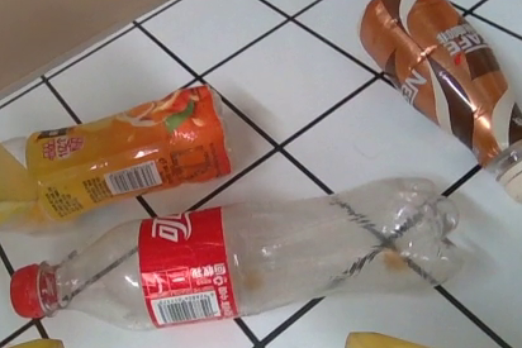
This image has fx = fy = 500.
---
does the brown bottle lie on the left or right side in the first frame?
right
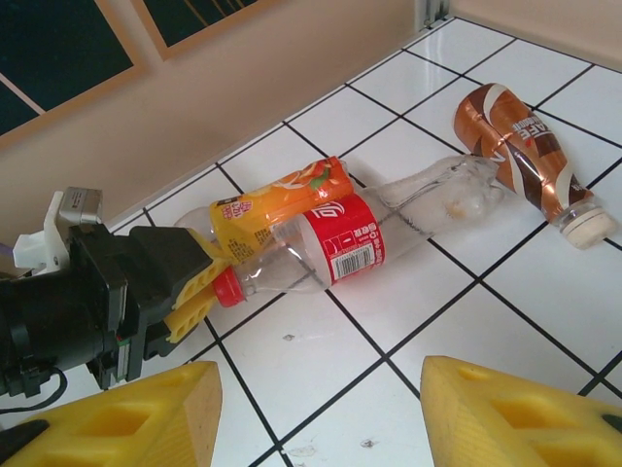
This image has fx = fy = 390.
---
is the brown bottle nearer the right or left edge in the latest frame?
right
